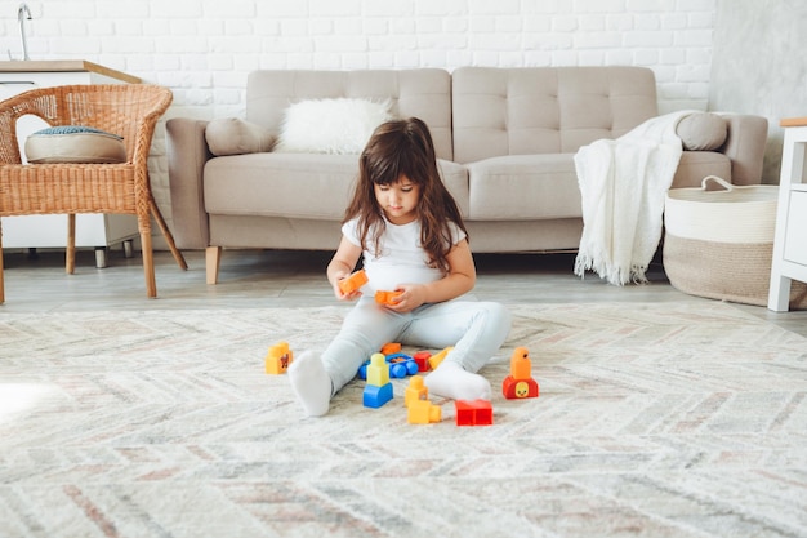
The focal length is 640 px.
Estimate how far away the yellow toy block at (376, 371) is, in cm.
113.8
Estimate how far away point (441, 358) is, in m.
1.31
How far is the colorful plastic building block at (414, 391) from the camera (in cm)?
106.8
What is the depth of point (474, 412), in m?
1.03
